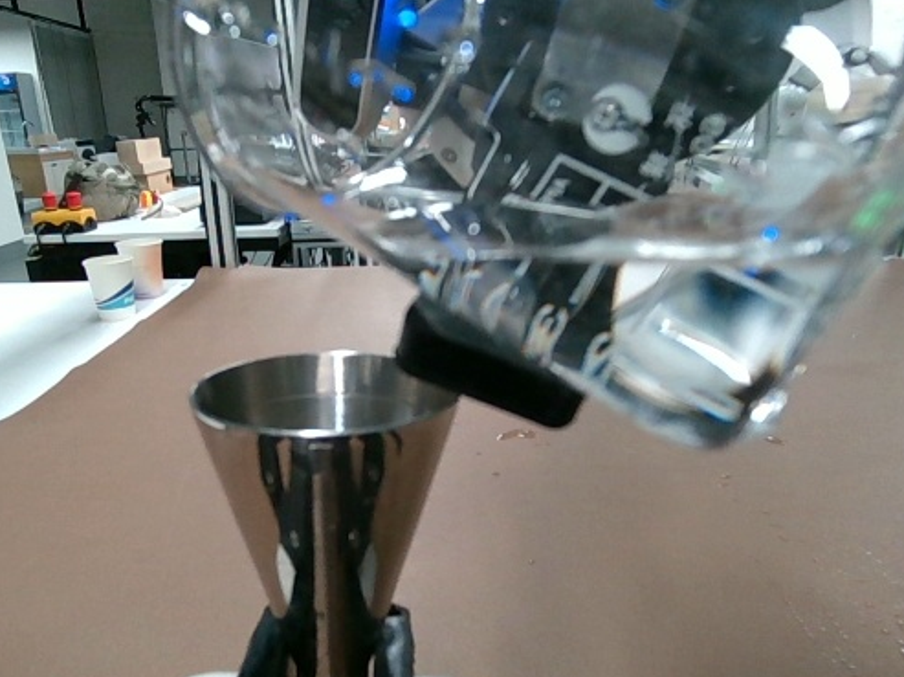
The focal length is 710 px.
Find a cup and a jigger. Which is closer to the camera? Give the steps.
Cup: at (143, 250), depth ≈ 109.8 cm
Jigger: at (323, 441), depth ≈ 10.4 cm
Depths: 10.4 < 109.8
Answer: jigger
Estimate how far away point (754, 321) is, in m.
0.106
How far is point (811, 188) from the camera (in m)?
0.100
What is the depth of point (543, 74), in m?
0.104
